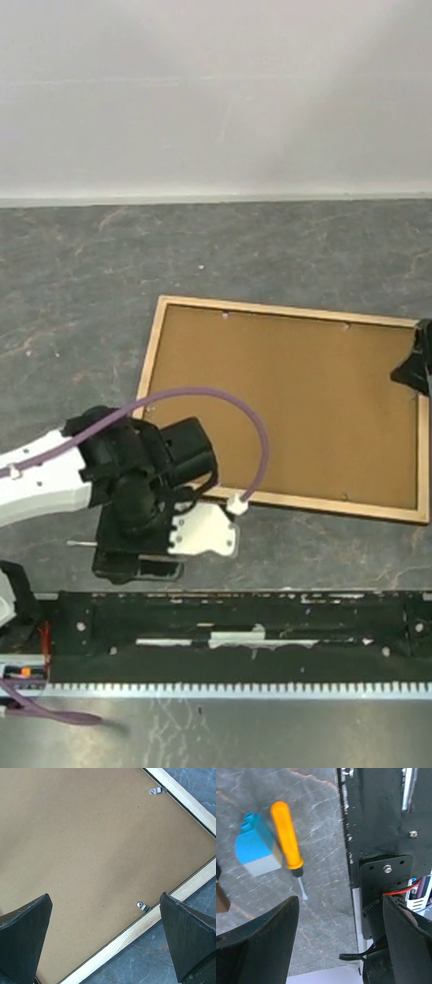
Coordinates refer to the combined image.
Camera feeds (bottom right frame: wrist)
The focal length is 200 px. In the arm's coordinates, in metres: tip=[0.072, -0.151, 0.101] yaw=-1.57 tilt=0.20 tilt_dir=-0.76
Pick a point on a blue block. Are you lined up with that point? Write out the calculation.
Blue block: pixel (254, 847)
Spot straight below the gripper: (328, 831)
Error right in the image ~ -0.070 m
Error up in the image ~ 0.009 m, ignoring height (the point only appears below the landing spot because of the viewpoint)
Image right, in the arm's axes = (cos(yaw), sin(yaw)) = (cos(-1.57), sin(-1.57)) = (0.001, -1.000)
Image up, in the arm's axes = (-sin(yaw), cos(yaw)) = (1.000, 0.001)
Move = error right * image right + error up * image up = -0.070 * (0.001, -1.000) + 0.009 * (1.000, 0.001) = (0.009, 0.070) m
Target = tip + move = (0.072, -0.151) + (0.009, 0.070) = (0.081, -0.081) m
Length of the move = sqrt(0.009**2 + 0.070**2) = 0.071 m
Lined up (within 0.02 m)? 0.071 >= 0.02, so no
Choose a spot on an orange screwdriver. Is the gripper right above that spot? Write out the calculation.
Orange screwdriver: pixel (287, 847)
Spot straight below the gripper: (328, 831)
Error right in the image ~ -0.044 m
Error up in the image ~ -0.004 m
Image right, in the arm's axes = (cos(yaw), sin(yaw)) = (cos(-1.57), sin(-1.57)) = (0.001, -1.000)
Image up, in the arm's axes = (-sin(yaw), cos(yaw)) = (1.000, 0.001)
Move = error right * image right + error up * image up = -0.044 * (0.001, -1.000) + (-0.004) * (1.000, 0.001) = (-0.004, 0.044) m
Target = tip + move = (0.072, -0.151) + (-0.004, 0.044) = (0.068, -0.107) m
Length of the move = sqrt((-0.004)**2 + 0.044**2) = 0.044 m
Lined up (within 0.02 m)? 0.044 >= 0.02, so no
